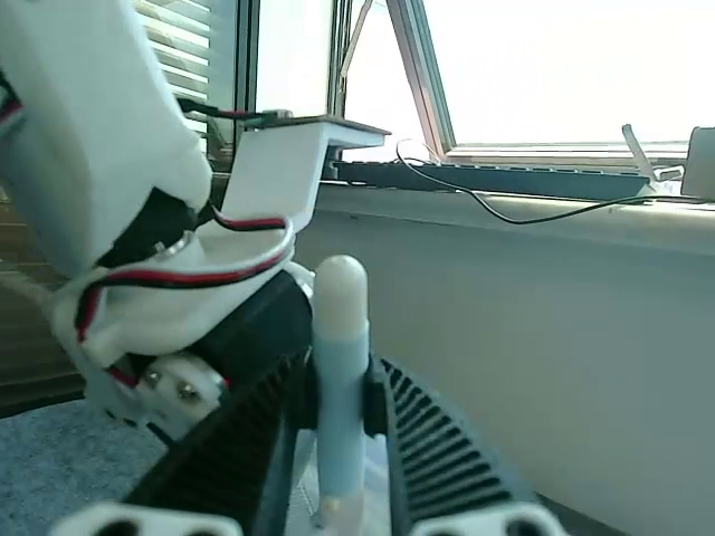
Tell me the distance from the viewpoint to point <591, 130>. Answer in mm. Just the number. 837
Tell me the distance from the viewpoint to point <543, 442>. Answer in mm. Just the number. 461
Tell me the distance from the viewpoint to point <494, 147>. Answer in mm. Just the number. 971
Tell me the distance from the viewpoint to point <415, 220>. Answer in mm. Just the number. 511
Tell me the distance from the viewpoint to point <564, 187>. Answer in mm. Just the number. 407
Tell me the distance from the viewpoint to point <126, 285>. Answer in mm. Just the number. 112
